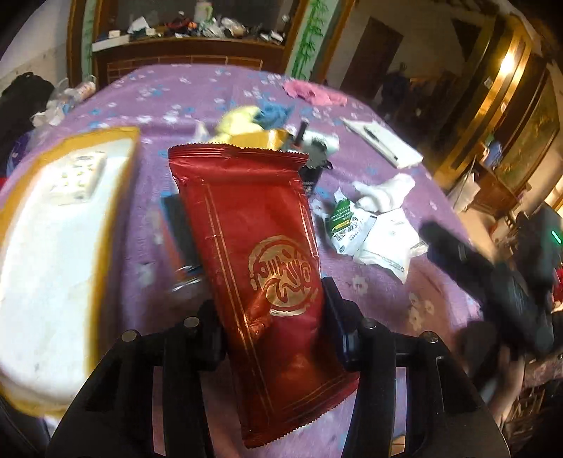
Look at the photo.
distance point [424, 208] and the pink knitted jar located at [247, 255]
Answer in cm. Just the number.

Not in view

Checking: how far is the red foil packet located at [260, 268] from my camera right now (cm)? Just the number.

9.5

